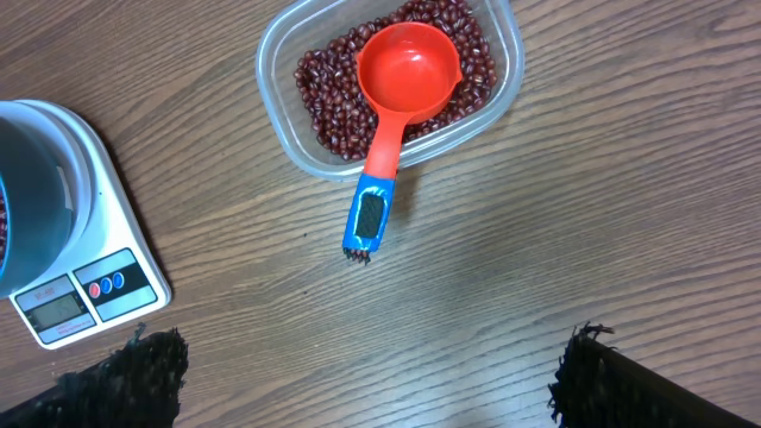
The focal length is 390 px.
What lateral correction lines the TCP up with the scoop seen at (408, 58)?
2.0 cm to the right to line up with the scoop seen at (408, 58).
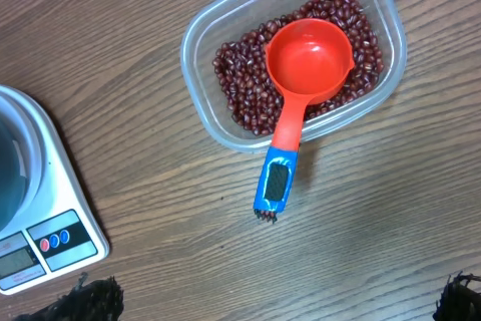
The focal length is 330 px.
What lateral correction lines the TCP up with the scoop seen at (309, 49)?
2.0 cm to the right to line up with the scoop seen at (309, 49).
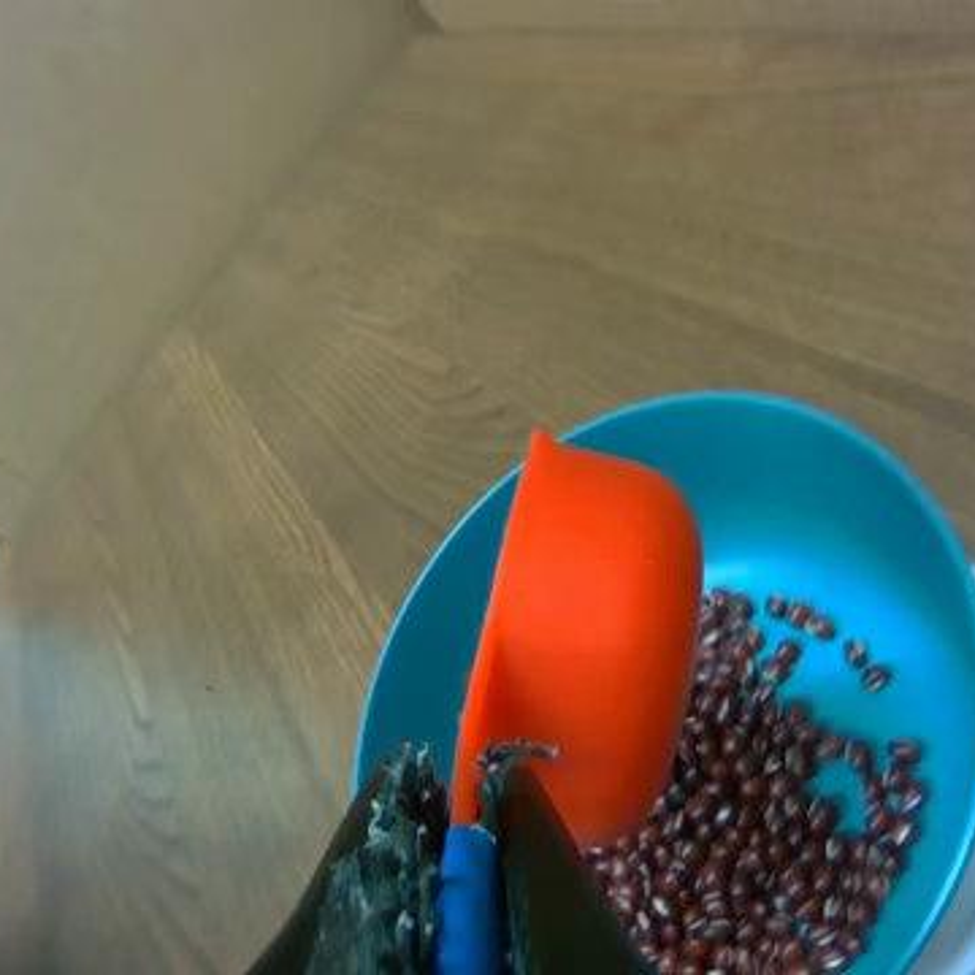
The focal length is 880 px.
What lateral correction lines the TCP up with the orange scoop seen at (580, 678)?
1.3 cm to the right to line up with the orange scoop seen at (580, 678).
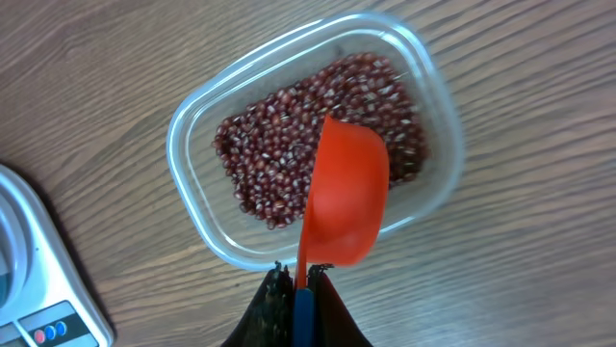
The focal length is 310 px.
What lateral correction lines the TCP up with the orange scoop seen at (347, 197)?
1.4 cm to the right to line up with the orange scoop seen at (347, 197).
